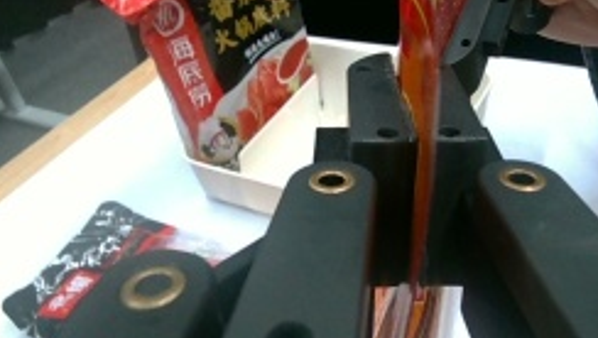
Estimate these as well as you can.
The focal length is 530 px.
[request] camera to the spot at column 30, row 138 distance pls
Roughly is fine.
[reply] The camera is 183 cm from the spot at column 30, row 138.
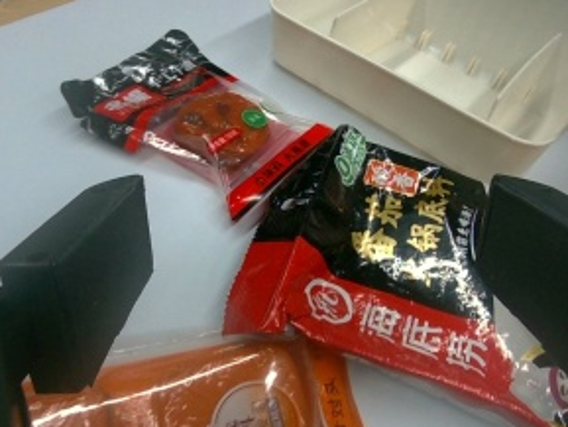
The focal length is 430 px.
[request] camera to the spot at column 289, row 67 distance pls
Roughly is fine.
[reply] The camera is 34 cm from the spot at column 289, row 67.
